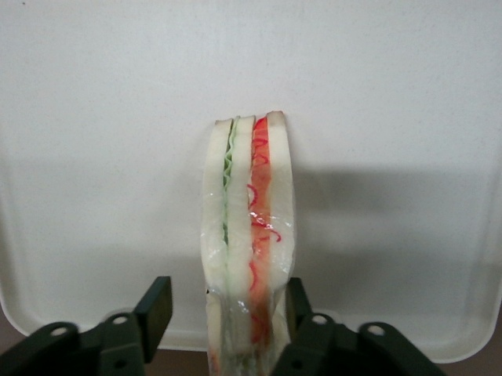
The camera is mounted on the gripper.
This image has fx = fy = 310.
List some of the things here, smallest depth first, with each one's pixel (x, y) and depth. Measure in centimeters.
- wrapped sandwich: [248, 232]; 15.4 cm
- white plastic tray: [108, 110]; 20.8 cm

